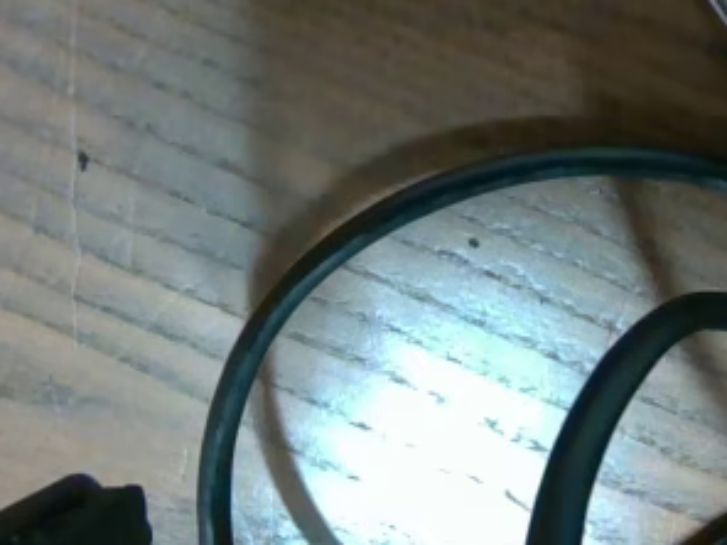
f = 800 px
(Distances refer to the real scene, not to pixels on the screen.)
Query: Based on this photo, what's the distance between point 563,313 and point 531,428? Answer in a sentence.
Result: Point 531,428 lies at a distance from point 563,313 of about 2 cm.
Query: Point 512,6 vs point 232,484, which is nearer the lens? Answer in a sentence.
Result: Comparing how far point 512,6 and point 232,484 are from the camera, the nearer is point 512,6.
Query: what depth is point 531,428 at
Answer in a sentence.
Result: From the look of it, point 531,428 is 13 cm from the camera.
